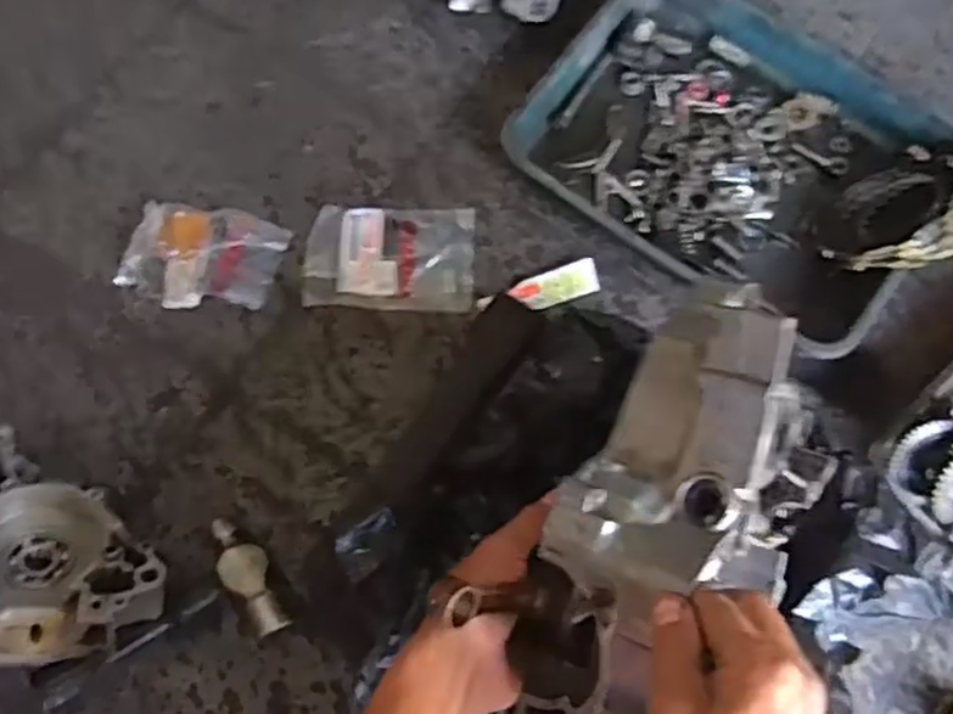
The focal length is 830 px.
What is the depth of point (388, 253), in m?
0.75
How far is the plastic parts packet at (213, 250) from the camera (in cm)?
74.9
